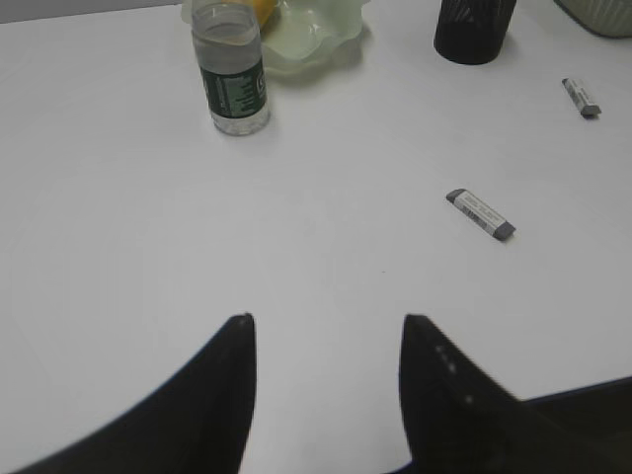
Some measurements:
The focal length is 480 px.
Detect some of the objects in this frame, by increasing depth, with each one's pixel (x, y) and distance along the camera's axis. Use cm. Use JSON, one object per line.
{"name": "clear plastic bottle", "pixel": [226, 37], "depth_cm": 41.3}
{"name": "small gray white stick", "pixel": [471, 205], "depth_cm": 42.8}
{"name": "small gray white stick", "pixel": [577, 90], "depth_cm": 51.9}
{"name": "black cup", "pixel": [468, 32], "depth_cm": 53.3}
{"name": "pale green bowl", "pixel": [300, 34], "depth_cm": 60.2}

